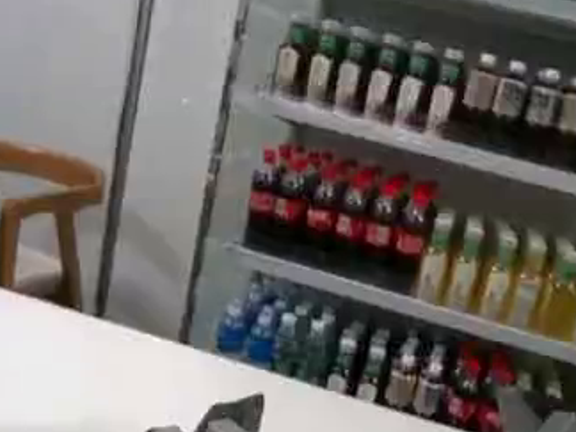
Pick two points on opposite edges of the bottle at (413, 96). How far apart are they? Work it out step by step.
True size ≈ 18.2 cm
Endpoints: (407, 127), (424, 44)
Apparent size = sqrt((424 - 407)^2 + (127 - 44)^2) = 85 px
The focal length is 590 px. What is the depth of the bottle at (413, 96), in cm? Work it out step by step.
Distance from the camera = focal length * true size / apparent size = 590 * 18.2 / 85 = 126.3 cm
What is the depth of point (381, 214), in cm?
135.1
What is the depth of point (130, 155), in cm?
204.6
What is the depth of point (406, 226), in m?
1.351
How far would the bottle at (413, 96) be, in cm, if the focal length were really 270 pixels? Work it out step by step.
Distance from the camera = focal length * true size / apparent size = 270 * 18.2 / 85 = 57.8 cm
